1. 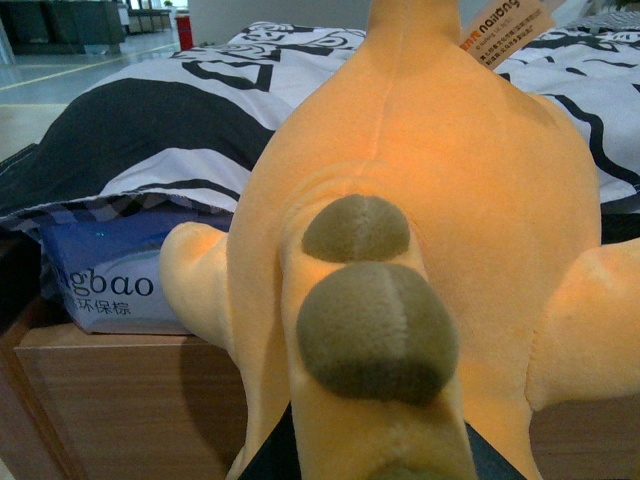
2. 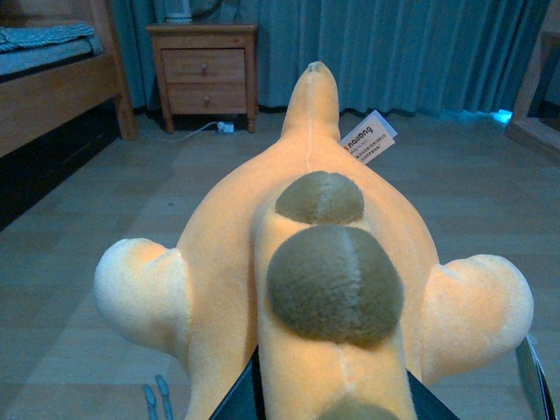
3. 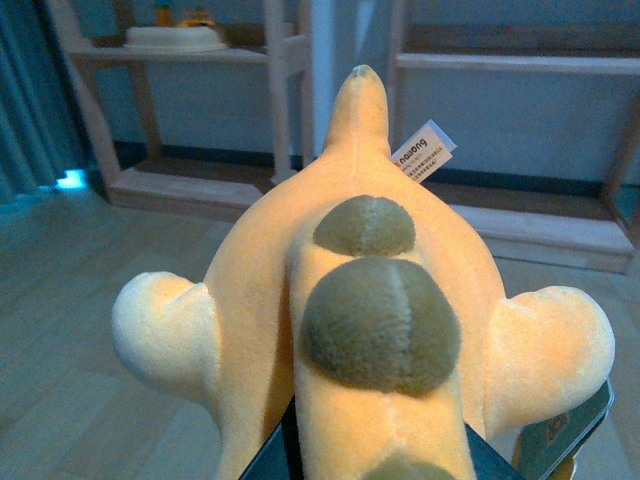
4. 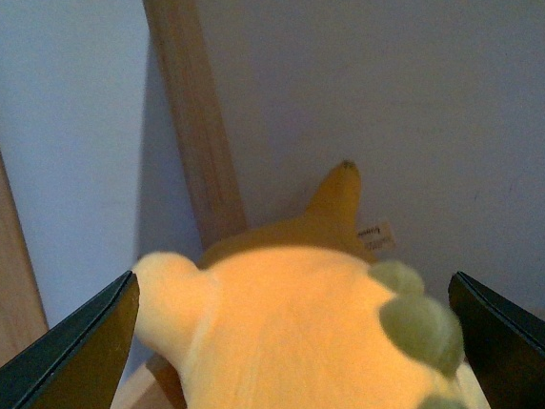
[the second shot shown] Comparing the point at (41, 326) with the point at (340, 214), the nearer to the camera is the point at (340, 214).
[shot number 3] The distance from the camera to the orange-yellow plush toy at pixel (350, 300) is 63mm.
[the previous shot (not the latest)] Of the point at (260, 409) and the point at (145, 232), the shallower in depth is the point at (260, 409).
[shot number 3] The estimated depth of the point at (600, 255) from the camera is 1010mm.
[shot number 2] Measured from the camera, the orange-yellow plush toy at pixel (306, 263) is 65mm away.
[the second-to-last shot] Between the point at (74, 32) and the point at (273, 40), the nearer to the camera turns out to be the point at (273, 40).
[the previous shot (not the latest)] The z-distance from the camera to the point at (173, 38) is 1091mm.
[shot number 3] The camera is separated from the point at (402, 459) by 56mm.
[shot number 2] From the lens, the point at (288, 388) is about 62mm away.
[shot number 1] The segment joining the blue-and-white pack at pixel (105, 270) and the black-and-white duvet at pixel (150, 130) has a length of 84mm.
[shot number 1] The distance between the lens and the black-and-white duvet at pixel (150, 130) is 218mm.
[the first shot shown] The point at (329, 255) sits 68mm from the camera.
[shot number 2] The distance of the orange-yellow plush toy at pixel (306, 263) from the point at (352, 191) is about 23mm.
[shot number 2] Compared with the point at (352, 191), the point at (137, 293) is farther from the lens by 56mm.
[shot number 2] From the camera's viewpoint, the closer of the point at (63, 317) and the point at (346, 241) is the point at (346, 241).
